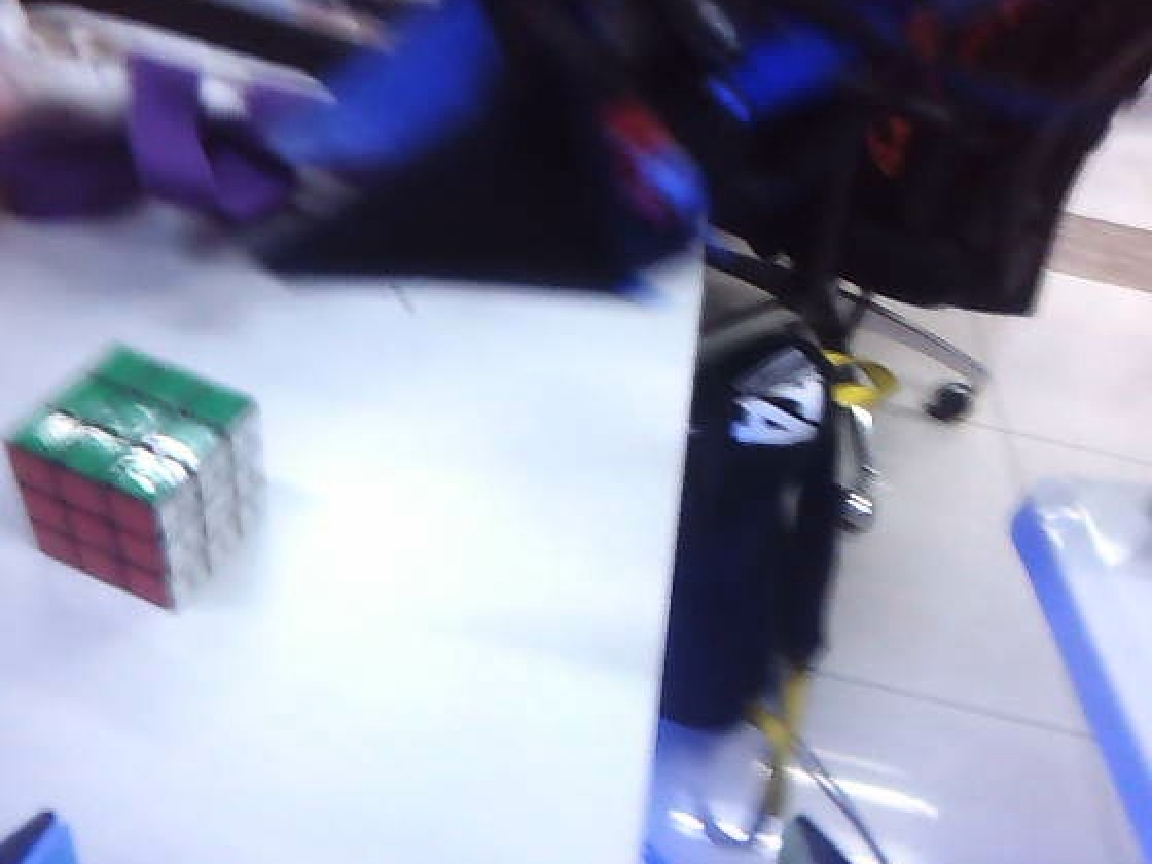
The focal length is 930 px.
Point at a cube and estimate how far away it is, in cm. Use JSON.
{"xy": [138, 480], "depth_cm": 29.3}
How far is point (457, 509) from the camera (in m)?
0.379
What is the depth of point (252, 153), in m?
0.462
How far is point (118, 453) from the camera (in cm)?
29.9
